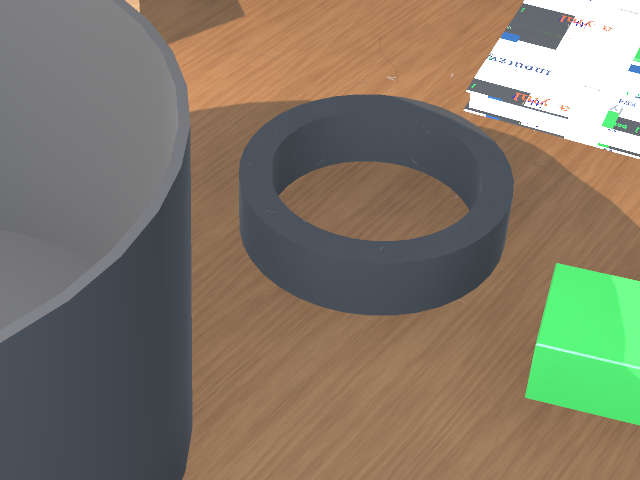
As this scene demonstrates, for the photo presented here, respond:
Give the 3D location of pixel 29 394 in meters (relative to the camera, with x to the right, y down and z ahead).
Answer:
(-0.063, 0.034, 0.280)

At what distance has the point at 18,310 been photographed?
1.409ft

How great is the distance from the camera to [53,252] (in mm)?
452

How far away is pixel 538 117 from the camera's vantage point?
52.3 cm

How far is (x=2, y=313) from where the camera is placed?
1.404ft

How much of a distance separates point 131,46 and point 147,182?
0.148ft

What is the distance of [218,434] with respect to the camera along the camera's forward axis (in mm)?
397

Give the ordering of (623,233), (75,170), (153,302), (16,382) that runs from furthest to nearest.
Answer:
(623,233) → (75,170) → (153,302) → (16,382)

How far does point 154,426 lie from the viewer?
13.35 inches

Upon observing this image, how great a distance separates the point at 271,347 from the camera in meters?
0.426

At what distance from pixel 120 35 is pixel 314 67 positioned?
19.1 cm

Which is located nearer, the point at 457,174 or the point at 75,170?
the point at 75,170

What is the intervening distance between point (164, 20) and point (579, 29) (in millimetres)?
185

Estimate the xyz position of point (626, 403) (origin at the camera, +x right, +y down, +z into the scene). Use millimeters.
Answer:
(95, 51, 400)

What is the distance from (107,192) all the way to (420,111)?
0.436ft

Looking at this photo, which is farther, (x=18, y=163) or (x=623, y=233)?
(x=623, y=233)

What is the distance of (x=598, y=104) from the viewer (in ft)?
1.713

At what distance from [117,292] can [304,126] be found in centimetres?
20.3

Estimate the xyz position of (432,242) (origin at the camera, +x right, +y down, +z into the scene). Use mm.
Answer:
(38, 1, 432)

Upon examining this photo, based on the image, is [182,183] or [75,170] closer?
[182,183]

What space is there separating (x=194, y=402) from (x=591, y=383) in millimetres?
124

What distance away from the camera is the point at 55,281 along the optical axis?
44.1 cm

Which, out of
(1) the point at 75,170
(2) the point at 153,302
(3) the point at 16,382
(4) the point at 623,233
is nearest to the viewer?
(3) the point at 16,382
